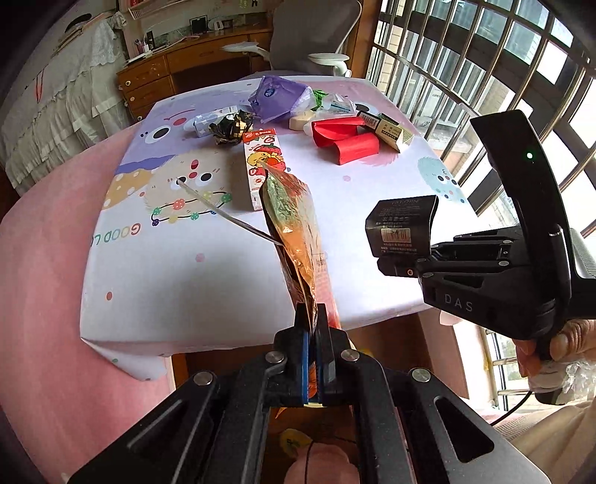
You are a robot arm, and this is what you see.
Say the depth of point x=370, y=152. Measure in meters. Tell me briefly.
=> Along the camera's viewing axis, point x=370, y=152 is 0.330 m out.
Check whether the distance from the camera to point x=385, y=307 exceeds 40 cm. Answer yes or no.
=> no
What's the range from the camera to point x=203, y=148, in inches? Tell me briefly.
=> The estimated depth of point x=203, y=148 from the camera is 12.7 in.
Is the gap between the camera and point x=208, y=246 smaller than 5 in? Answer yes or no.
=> no
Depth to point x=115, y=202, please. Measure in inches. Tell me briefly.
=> Along the camera's viewing axis, point x=115, y=202 is 10.6 in out.
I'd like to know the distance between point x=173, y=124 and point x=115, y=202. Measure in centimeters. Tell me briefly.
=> From point x=173, y=124 to point x=115, y=202 it is 21.1 cm.
